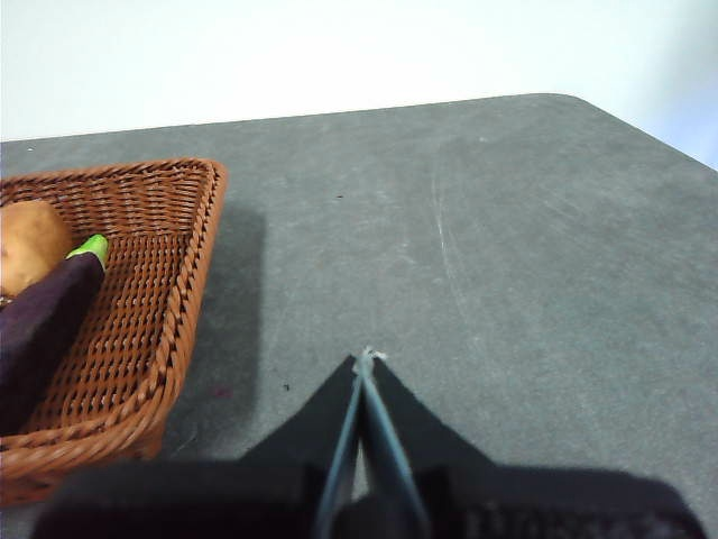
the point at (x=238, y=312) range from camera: 34.7 centimetres
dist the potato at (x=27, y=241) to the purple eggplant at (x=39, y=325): 7.3 centimetres
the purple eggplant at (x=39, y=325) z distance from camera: 26.8 centimetres
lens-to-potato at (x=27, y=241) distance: 31.2 centimetres
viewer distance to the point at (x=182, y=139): 65.3 centimetres
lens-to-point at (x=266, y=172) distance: 55.2 centimetres
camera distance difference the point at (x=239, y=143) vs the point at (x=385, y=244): 21.8 centimetres
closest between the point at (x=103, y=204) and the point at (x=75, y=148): the point at (x=103, y=204)
